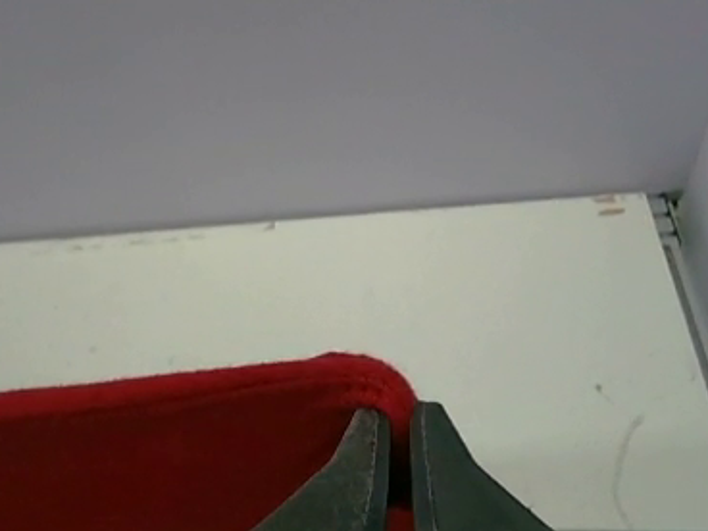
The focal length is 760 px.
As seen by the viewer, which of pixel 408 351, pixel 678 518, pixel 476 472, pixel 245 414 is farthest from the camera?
pixel 408 351

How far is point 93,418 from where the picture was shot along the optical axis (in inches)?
7.90

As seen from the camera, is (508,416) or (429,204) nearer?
(508,416)

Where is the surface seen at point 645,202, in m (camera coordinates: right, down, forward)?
(0.357, -0.077, 0.907)

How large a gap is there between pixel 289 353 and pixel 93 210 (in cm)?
29.8

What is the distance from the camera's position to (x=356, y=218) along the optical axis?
91.5 cm

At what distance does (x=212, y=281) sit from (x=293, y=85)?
0.807ft

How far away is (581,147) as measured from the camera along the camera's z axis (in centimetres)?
84.9

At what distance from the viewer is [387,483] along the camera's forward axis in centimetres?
9.5

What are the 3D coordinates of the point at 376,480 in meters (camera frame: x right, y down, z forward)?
(0.003, 0.028, 0.097)

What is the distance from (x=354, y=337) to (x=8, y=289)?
40.3cm

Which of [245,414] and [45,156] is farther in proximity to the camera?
[45,156]

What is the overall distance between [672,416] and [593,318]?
135 mm

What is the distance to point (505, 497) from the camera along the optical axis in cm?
9.0

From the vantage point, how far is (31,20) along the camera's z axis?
0.696 m

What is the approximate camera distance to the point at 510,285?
84.4cm

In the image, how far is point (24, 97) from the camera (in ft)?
2.508

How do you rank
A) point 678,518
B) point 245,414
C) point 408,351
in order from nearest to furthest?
point 245,414
point 678,518
point 408,351

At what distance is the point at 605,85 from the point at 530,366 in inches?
11.99

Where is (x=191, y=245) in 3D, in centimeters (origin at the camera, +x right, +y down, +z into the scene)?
(-19.2, -2.3, 90.4)

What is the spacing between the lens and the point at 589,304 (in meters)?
0.824

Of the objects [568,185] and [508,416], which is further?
[568,185]

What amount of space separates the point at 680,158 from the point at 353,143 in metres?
0.388
